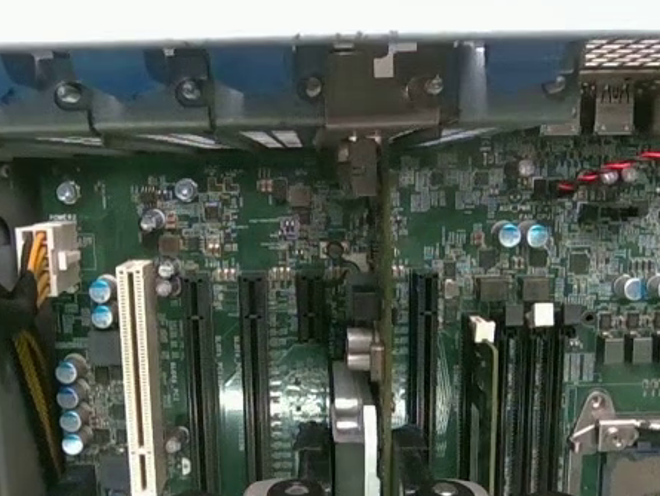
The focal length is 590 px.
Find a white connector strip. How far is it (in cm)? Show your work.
Location: (63, 232)
Opposite edges: (45, 223), (52, 296)
Size in pixels = √((52 − 45)² + (296 − 223)²) = 73 px
Actual size ≈ 2.4 cm
Depth = focal length × actual size ÷ size in pixels = 590 × 2.4 ÷ 73 = 19.4 cm
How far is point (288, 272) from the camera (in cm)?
21.3
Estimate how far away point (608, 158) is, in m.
0.208
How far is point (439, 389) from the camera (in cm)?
21.9
